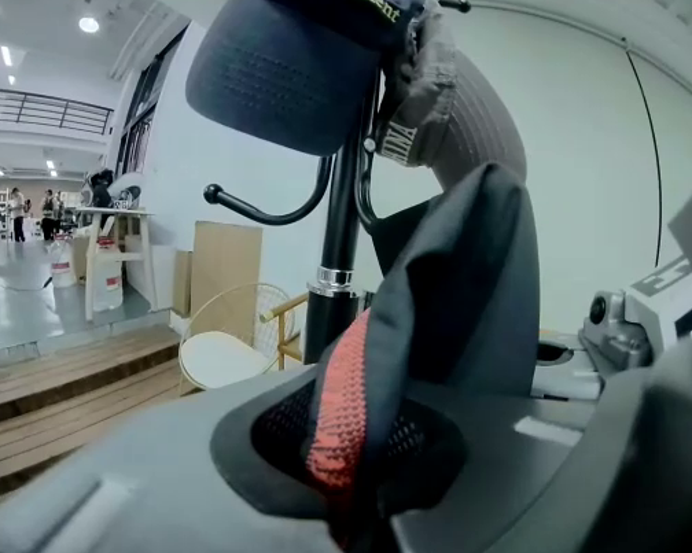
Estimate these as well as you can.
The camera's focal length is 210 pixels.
Depth comparison between the spot at pixel (170, 240) and the spot at pixel (268, 345): which is farther? spot at pixel (170, 240)
I need to know which is nearer the camera, the spot at pixel (146, 192) or the spot at pixel (279, 161). spot at pixel (279, 161)
Give me the depth of the spot at pixel (250, 177). Answer in centimeters. 99
Need the farther of the spot at pixel (236, 166) and the spot at pixel (332, 183) from the camera. spot at pixel (236, 166)
dist the spot at pixel (332, 183) to the spot at pixel (170, 240)? Answer in centimeters. 179
how far away is the spot at pixel (250, 177) from the spot at pixel (279, 161)
Answer in centimeters. 21
